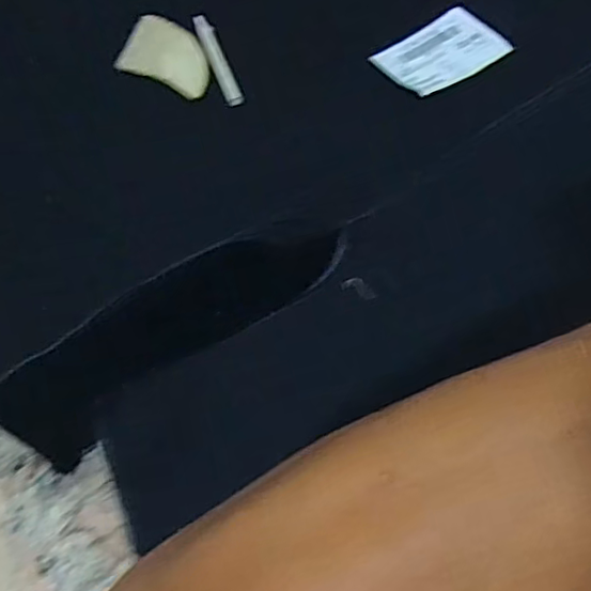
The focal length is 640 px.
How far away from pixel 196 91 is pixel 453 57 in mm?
233

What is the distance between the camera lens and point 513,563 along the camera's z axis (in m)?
0.139

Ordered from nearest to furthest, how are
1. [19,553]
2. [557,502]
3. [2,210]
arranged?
[557,502]
[2,210]
[19,553]

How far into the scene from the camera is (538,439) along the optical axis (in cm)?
14.3

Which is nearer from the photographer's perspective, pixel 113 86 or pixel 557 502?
pixel 557 502

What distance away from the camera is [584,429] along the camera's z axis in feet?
0.463

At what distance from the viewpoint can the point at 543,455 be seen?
0.141 metres

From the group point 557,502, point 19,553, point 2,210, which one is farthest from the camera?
point 19,553

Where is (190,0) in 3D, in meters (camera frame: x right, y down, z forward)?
(-0.101, -0.285, 0.618)

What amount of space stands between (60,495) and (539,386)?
1.747ft

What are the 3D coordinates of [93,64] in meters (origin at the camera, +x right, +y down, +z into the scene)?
(-0.182, -0.208, 0.578)

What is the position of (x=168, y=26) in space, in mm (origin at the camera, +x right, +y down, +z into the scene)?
(-120, -254, 604)

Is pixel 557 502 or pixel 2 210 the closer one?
pixel 557 502

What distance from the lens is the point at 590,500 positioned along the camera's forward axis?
13.9 cm

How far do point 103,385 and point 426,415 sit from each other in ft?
1.065

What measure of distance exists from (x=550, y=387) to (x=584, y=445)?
1.4 cm

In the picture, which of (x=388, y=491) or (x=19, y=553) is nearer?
(x=388, y=491)

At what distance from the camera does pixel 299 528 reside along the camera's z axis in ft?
0.493

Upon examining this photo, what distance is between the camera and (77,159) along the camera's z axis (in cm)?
52.6

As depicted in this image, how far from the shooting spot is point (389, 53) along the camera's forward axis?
0.588 metres

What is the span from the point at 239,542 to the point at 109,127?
46.2 cm

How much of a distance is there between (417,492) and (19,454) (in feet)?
1.774

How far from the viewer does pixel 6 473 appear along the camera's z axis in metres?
0.585
